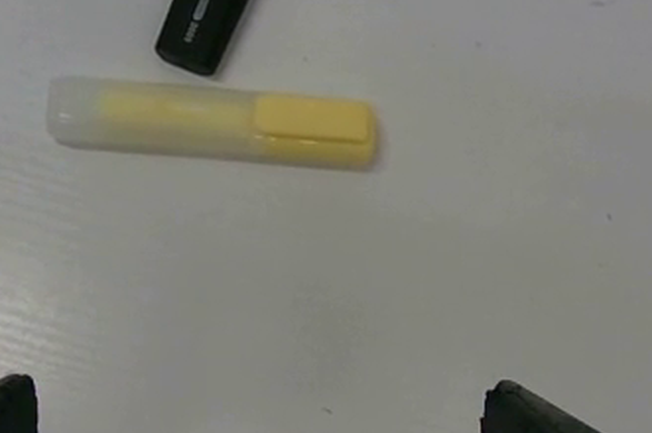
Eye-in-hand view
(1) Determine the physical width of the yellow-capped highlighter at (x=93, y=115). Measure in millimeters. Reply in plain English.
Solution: The yellow-capped highlighter at (x=93, y=115) is approximately 24 millimeters in width.
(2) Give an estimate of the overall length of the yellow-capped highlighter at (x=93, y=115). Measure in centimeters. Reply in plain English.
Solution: The real-world length of the yellow-capped highlighter at (x=93, y=115) comes to approximately 11.8 centimeters.
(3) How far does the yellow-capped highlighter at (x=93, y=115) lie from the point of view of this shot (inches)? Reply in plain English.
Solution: The depth of the yellow-capped highlighter at (x=93, y=115) is 10.9 inches.
